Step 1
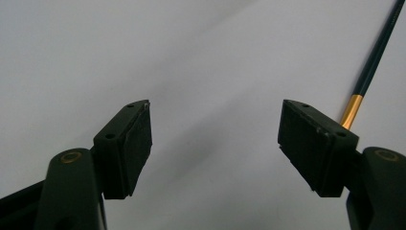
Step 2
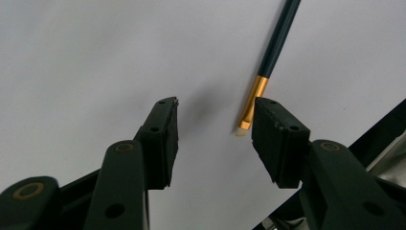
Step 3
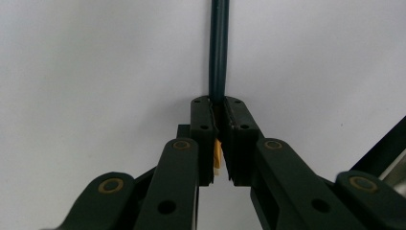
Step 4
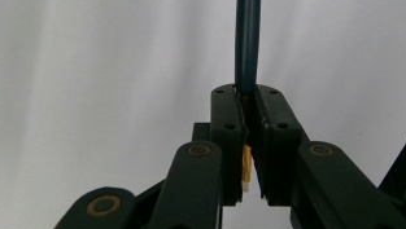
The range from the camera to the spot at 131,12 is 138 mm.
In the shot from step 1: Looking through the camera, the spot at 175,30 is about 169 mm away.
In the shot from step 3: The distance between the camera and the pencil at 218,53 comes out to 94 mm.
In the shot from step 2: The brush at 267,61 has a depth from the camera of 125 mm.
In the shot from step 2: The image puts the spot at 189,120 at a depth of 137 mm.
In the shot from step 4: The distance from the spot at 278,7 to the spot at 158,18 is 59 mm.
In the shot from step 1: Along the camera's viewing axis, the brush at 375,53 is 173 mm out.
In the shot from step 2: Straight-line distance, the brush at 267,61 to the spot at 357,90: 74 mm.
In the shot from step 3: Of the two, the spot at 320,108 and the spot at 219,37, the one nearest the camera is the spot at 219,37.
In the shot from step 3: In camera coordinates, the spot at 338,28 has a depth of 100 mm.
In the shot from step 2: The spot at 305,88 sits 140 mm from the camera.
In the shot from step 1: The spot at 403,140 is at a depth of 164 mm.
